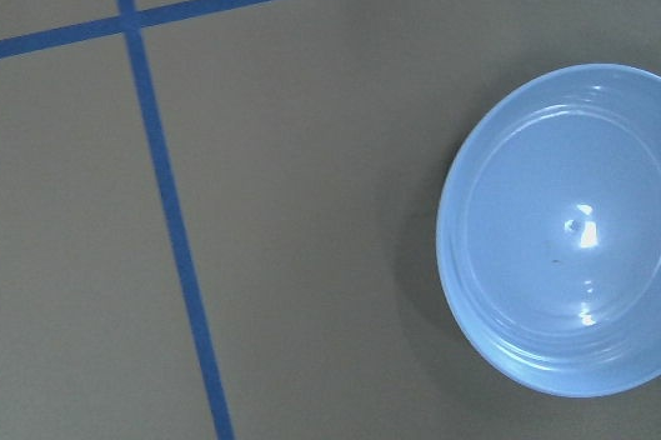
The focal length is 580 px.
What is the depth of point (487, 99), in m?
0.36
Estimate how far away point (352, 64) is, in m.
0.35
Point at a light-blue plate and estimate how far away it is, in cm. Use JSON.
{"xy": [560, 226], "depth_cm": 35.8}
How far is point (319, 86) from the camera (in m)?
0.35
